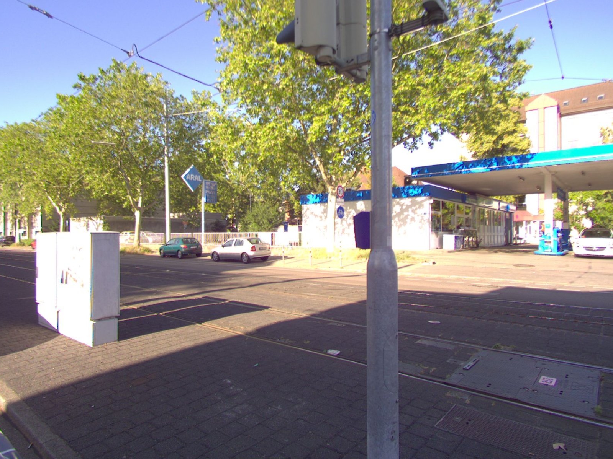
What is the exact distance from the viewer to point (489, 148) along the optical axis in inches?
1989

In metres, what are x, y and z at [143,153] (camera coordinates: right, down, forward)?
(-13.17, -6.00, 30.07)

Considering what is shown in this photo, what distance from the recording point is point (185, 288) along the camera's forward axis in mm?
9522

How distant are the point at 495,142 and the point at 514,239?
14.9 m

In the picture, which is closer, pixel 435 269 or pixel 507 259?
pixel 435 269

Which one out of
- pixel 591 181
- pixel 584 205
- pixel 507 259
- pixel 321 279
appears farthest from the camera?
pixel 584 205

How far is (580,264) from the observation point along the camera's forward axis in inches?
661

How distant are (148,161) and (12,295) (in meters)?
30.0

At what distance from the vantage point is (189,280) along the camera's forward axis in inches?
449

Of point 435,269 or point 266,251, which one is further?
point 266,251

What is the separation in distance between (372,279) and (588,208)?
41450mm

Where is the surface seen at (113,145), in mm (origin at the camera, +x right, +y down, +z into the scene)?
(-13687, -5829, 26168)

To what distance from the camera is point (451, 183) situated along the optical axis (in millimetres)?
26535

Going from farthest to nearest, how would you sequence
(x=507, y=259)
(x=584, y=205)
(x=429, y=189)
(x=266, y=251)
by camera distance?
(x=584, y=205) > (x=429, y=189) > (x=266, y=251) > (x=507, y=259)

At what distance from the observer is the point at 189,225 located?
167 ft

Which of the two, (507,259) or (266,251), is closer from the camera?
(507,259)

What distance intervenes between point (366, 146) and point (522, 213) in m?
38.6

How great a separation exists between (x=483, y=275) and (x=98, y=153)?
2985 cm

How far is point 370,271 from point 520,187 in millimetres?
18964

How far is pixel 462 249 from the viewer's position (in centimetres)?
2496

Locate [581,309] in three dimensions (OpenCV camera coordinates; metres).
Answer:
(4.78, 1.36, 7.05)

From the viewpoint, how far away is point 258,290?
9.30 metres

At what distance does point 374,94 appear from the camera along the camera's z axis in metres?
1.86
